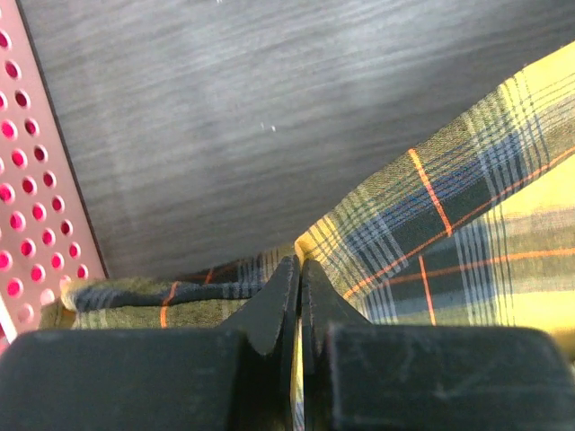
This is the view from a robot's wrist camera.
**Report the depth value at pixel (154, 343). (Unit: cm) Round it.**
Its depth is about 3 centimetres.

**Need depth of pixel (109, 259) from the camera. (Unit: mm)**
Maybe 266 millimetres.

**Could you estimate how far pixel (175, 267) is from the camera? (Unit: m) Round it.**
Approximately 0.26 metres.

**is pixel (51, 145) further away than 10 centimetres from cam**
yes

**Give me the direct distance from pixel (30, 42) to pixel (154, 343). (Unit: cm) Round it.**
approx 26 centimetres

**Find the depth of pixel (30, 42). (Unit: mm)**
228 millimetres or so.

